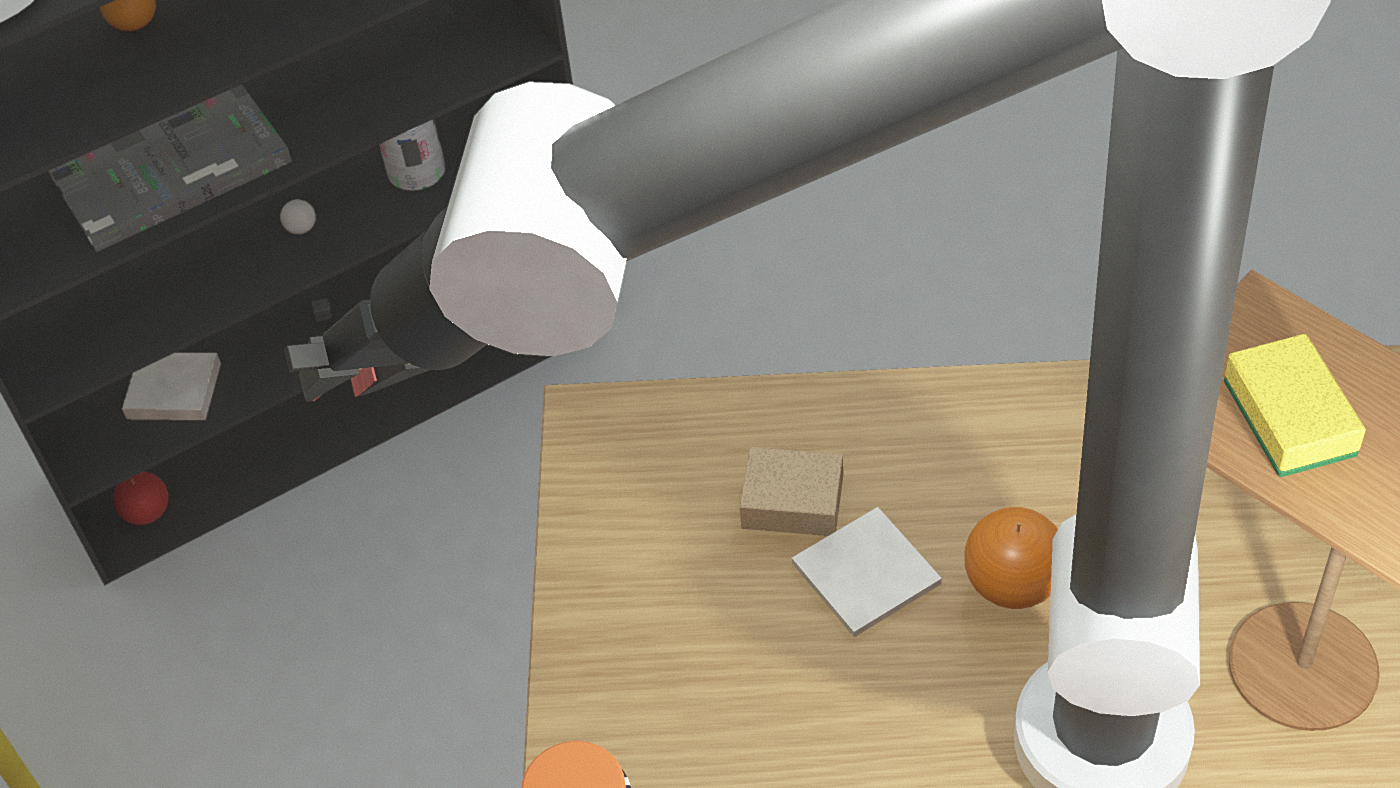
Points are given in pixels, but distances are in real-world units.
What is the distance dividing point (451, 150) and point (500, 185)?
5.290ft

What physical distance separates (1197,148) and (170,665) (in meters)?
1.88

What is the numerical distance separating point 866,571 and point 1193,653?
356 millimetres

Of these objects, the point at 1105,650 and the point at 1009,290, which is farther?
the point at 1009,290

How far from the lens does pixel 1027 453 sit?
1724 mm

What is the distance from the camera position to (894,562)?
165.5 cm

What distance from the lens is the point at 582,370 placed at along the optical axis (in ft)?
9.33

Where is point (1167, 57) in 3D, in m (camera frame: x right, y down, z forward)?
(0.215, -0.155, 0.944)

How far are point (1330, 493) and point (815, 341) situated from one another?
1537mm

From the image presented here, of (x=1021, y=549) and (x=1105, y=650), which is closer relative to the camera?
(x=1105, y=650)

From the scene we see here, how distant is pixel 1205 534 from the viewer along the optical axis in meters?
1.66

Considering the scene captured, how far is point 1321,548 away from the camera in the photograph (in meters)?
1.65

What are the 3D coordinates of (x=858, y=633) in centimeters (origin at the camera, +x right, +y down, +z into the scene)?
(12.5, 19.0, 162.3)

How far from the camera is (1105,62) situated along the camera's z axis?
3.15 metres

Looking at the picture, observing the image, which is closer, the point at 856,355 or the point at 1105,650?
the point at 1105,650

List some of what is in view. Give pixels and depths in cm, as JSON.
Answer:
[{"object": "sponge", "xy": [1293, 405], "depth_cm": 134.6}, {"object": "tile", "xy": [866, 571], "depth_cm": 165.1}]

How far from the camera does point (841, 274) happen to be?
292.1 centimetres

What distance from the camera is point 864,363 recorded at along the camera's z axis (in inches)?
110.89
